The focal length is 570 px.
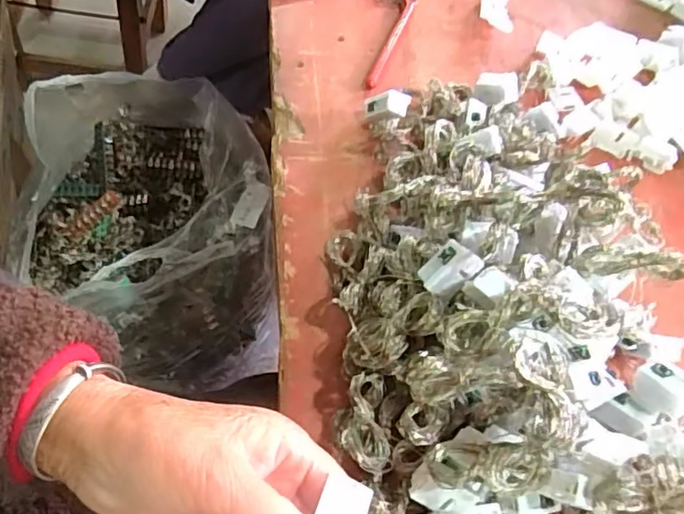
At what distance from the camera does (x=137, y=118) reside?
0.821 meters

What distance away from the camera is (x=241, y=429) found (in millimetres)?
221

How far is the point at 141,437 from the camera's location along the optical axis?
0.656 feet

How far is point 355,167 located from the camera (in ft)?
1.336

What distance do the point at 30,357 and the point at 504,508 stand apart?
231 millimetres

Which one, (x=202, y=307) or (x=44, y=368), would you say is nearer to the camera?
(x=44, y=368)

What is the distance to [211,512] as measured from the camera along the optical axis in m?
0.192

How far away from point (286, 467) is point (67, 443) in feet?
0.295

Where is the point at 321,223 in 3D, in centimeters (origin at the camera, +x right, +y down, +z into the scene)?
(-1.5, -2.1, 37.6)

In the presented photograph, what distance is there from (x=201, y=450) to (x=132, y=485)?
0.031 metres

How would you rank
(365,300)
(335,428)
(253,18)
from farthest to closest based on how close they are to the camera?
(253,18), (365,300), (335,428)

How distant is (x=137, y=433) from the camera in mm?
201

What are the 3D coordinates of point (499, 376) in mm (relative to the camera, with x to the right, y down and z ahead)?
(64, 51, 254)

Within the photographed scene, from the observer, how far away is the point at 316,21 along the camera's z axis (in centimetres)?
47.8

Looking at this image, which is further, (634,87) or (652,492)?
(634,87)

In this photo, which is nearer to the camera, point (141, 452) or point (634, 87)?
point (141, 452)

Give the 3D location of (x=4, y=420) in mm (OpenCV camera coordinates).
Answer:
(-132, 64, 201)

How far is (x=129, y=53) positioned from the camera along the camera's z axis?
1.054 m

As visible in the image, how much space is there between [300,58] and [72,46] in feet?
3.084

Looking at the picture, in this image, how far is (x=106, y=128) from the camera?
2.691 ft

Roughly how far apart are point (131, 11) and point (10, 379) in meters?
0.919

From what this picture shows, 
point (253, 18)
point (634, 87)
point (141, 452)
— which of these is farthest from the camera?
point (253, 18)

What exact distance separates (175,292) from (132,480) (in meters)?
0.465
